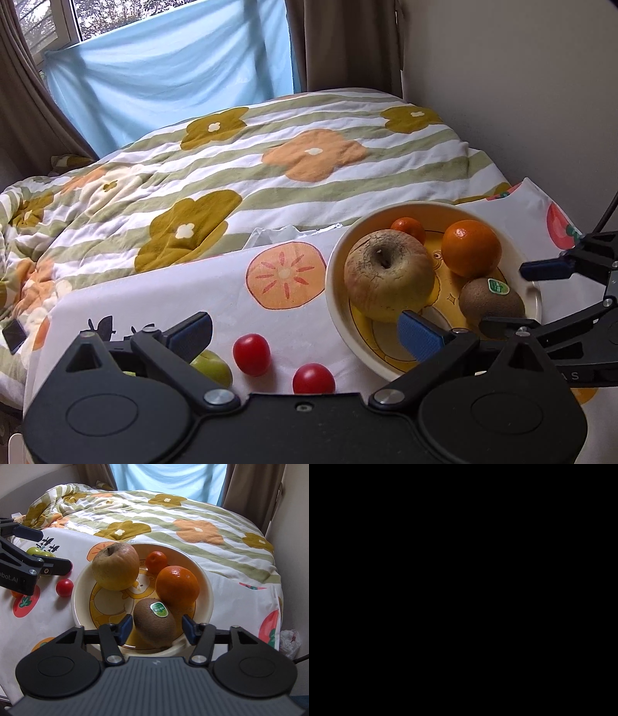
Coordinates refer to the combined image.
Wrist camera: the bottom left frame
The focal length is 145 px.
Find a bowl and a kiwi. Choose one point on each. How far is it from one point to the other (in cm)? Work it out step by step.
Bowl: at (209, 597), depth ≈ 18.8 cm
Kiwi: at (154, 621), depth ≈ 13.2 cm
Offset in the image plane ≈ 7.7 cm
Depth offset = 18.8 - 13.2 = 5.6 cm
Total distance = sqrt(offset in the image plane^2 + depth offset^2) = sqrt(7.7^2 + 5.6^2) = 9.5 cm
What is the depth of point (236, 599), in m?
0.229
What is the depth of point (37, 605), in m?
0.201
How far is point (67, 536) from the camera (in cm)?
34.7
